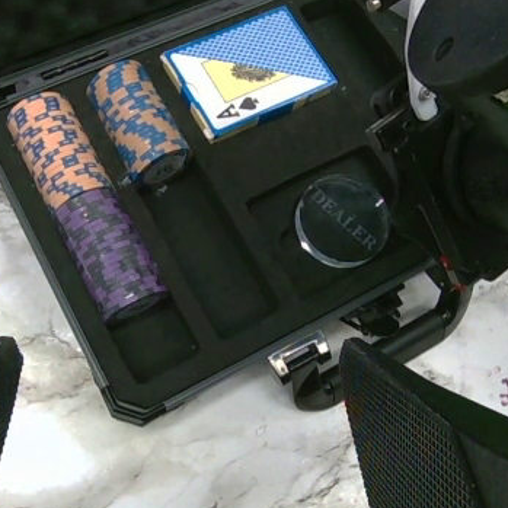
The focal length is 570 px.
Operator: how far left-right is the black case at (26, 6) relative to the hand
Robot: 10.0cm to the left
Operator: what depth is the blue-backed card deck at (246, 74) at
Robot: 35.0cm
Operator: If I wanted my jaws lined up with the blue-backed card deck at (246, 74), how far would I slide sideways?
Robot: 3.3cm to the right
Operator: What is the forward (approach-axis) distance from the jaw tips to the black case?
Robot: 26.4cm
